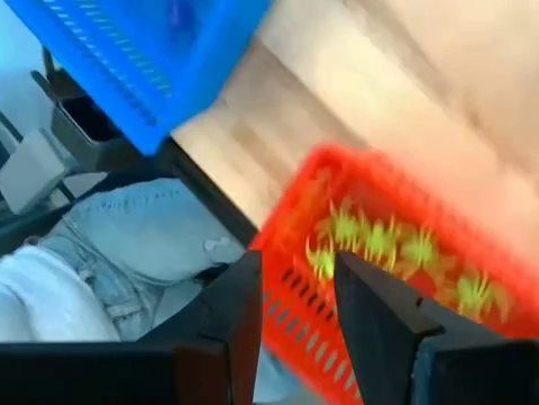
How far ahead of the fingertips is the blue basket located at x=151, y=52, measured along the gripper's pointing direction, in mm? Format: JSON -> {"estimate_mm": 161}
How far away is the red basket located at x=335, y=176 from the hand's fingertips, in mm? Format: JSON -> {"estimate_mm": 71}
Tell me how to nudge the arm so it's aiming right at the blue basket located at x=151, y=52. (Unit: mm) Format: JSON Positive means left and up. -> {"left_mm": 88, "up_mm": 64}
